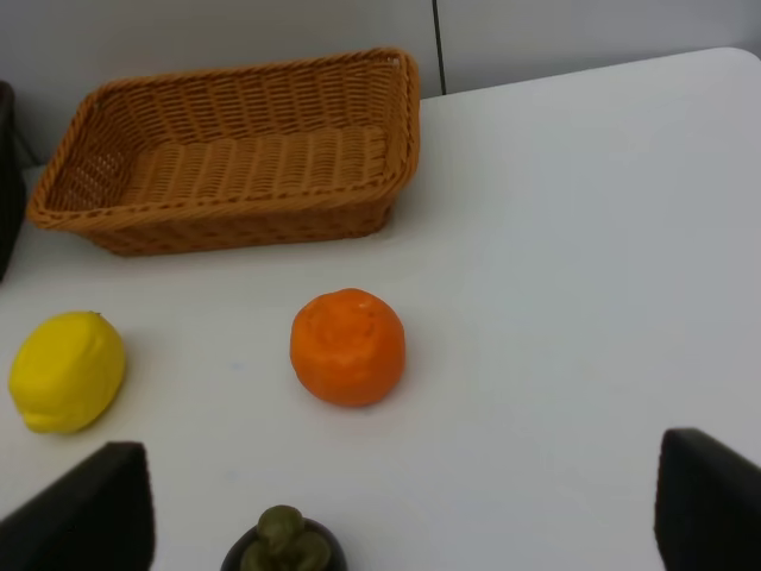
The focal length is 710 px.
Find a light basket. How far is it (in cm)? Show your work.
Pixel: (226, 220)
Opposite edges: (40, 178), (420, 137)
Size in pixels = √((420 − 40)² + (178 − 137)²) = 382 px
True size ≈ 29.1 cm
Depth = focal length × true size ÷ size in pixels = 710 × 29.1 ÷ 382 = 54.1 cm
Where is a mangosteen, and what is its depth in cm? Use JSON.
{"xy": [285, 545], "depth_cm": 33.5}
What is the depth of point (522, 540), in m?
0.377
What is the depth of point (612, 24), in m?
0.642
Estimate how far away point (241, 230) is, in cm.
52.9
